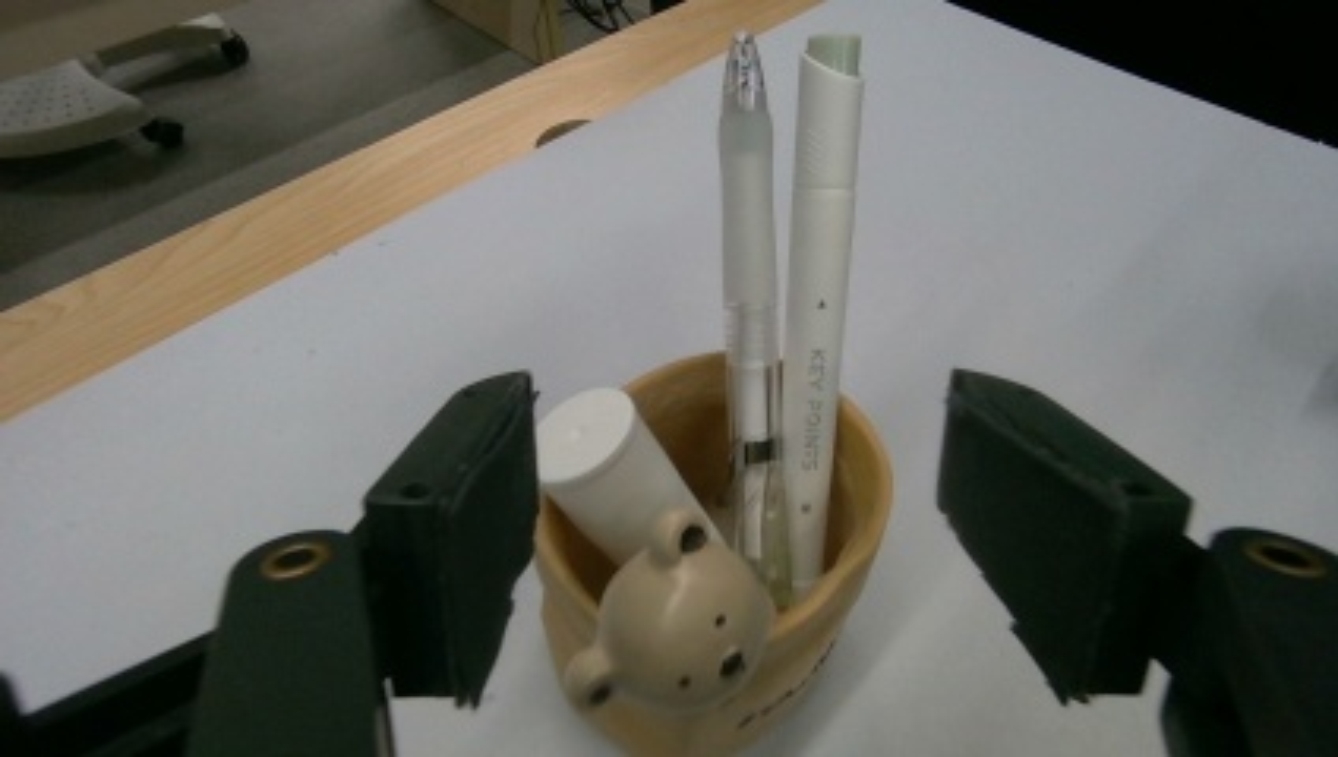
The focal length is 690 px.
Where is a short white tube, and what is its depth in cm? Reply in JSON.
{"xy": [610, 471], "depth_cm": 12.8}
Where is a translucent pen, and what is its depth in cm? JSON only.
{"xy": [749, 316], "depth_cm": 15.7}
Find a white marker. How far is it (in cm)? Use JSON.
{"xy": [822, 298], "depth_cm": 14.0}
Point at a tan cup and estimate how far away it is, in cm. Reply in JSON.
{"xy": [711, 616], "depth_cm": 10.3}
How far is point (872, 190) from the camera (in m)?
0.33
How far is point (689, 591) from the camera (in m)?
0.10
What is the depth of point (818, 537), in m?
0.16
